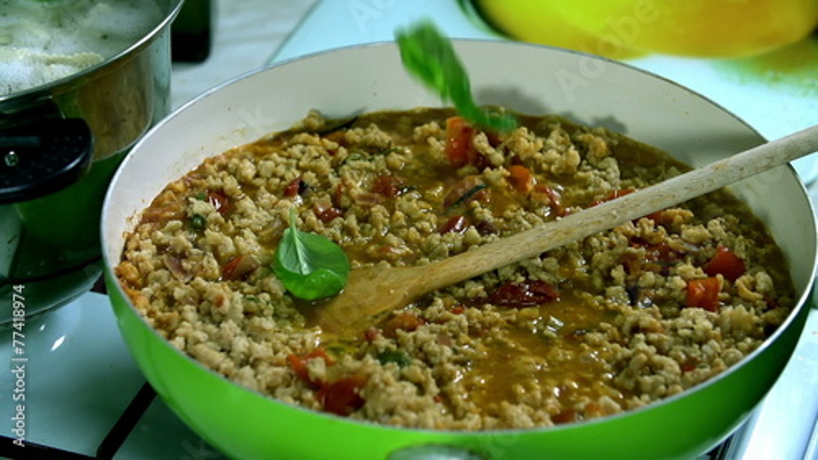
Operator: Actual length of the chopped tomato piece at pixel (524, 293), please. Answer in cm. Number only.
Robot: 2.6
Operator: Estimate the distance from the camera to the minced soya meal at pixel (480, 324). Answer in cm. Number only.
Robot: 60.3
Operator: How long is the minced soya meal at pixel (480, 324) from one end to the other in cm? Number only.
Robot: 25.3
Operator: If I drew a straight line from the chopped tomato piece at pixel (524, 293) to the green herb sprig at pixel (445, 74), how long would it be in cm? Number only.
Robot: 9.5
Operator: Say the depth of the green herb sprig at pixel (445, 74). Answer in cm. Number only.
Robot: 64.9
